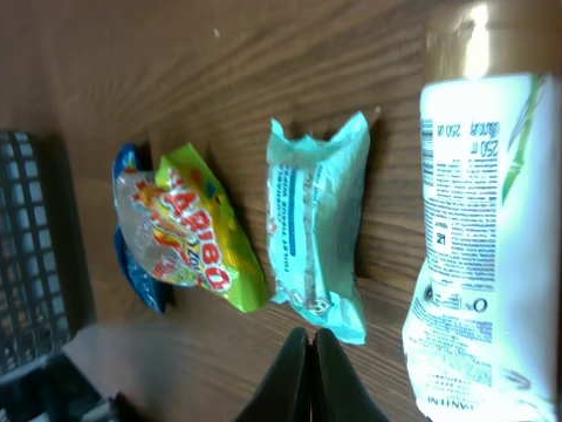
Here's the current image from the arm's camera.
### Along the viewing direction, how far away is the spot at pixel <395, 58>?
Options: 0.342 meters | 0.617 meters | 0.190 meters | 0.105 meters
0.190 meters

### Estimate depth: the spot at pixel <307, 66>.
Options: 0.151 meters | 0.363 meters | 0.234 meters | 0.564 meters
0.234 meters

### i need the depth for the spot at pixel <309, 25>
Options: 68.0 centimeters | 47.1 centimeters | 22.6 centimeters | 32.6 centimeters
22.6 centimeters

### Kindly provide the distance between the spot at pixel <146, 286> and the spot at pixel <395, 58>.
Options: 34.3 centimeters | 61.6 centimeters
34.3 centimeters

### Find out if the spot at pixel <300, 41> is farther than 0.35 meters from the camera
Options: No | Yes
No

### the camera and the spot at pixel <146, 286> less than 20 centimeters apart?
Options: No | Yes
No

